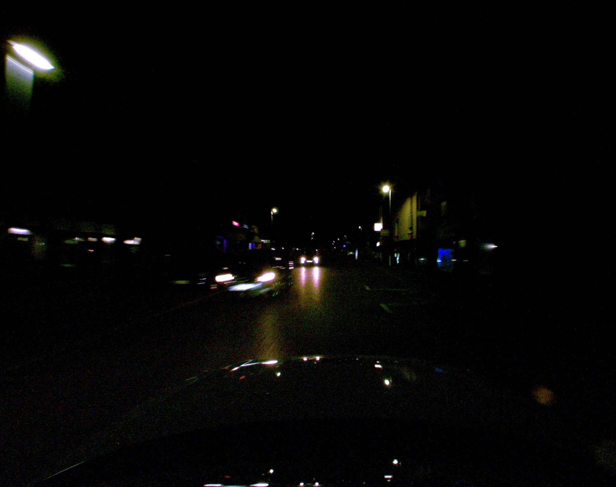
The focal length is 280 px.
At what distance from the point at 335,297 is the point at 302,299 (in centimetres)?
109

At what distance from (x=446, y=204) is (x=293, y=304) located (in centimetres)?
1141

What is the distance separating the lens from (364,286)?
11675mm

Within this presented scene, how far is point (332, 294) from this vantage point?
32.2 feet

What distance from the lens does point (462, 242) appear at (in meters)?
12.9

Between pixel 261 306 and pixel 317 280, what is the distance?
7.04 m

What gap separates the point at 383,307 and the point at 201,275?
22.0ft

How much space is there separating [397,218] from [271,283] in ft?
60.7

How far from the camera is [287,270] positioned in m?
10.9

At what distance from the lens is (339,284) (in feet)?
41.2

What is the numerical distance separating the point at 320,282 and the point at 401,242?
1224cm

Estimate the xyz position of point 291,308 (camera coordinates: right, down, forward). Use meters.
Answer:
(-0.45, 1.74, 7.68)

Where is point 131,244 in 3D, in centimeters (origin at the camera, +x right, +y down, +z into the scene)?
(-1313, 5, 2202)

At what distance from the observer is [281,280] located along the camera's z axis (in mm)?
10052

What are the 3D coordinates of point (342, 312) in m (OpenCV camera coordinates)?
(0.86, 1.69, 6.98)

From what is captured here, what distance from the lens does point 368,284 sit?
1231 cm

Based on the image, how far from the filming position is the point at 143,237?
756 inches

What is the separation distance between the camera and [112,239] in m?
17.2
